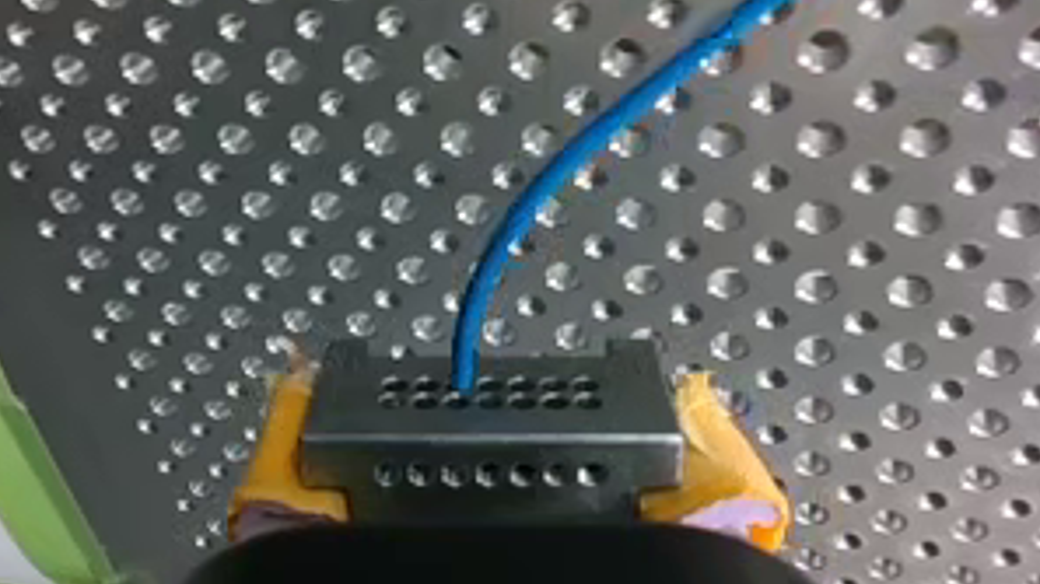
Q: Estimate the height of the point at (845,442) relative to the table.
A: It's 0 millimeters up.
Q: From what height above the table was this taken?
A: It's 204 millimeters up.
